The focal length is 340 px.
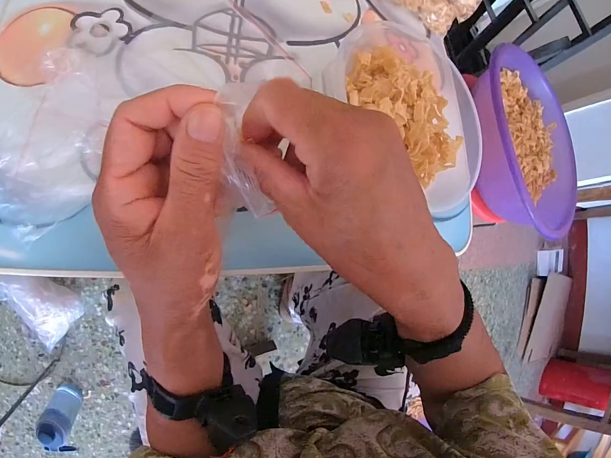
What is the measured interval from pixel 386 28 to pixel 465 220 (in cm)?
27.6

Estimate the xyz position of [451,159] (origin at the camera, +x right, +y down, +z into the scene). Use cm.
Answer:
(14.4, -6.5, 29.8)

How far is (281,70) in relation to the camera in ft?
1.000

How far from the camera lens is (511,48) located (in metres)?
0.506

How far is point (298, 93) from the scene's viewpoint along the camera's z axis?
139 millimetres

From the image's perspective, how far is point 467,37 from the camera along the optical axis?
48.55 inches

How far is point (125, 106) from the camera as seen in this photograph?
12.4 cm

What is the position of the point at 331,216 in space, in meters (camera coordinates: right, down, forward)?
(0.011, -0.005, 0.149)

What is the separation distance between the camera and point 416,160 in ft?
0.936

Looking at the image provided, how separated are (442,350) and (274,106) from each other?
19.4 cm

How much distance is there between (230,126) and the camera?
0.493 feet

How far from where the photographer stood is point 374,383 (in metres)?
0.435

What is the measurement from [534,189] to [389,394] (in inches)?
20.54

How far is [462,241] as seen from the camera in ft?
1.369

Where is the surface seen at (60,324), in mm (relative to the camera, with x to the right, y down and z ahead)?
(-513, 218, 553)
